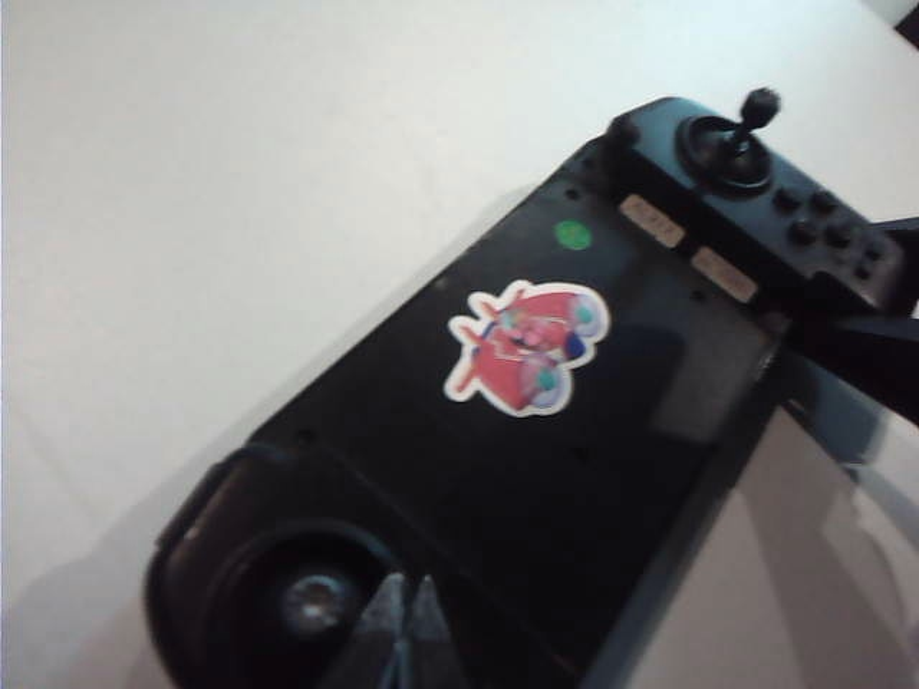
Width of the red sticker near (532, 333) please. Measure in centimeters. about 3.4 centimeters
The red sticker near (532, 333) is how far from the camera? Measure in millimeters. about 160 millimeters
